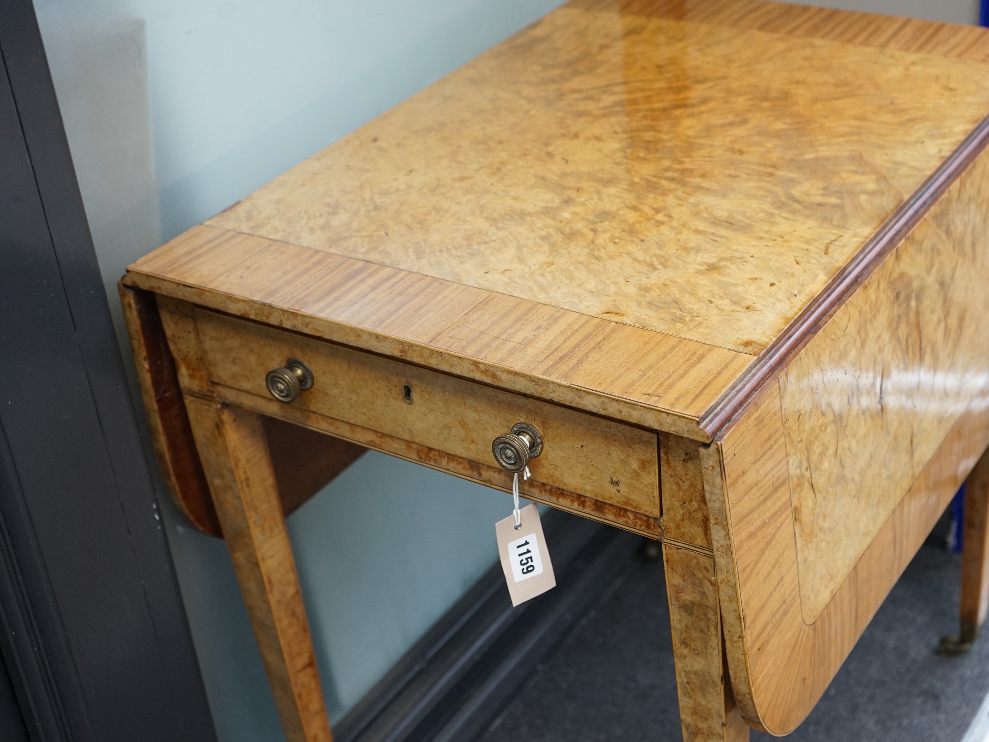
estimated 3D distance, the auction lot tag at (x=525, y=555) to the tapered table leg at (x=979, y=542) ... 0.78 m
longest extent of the auction lot tag ... 0.07 m
the auction lot tag measured width ... 0.04 m
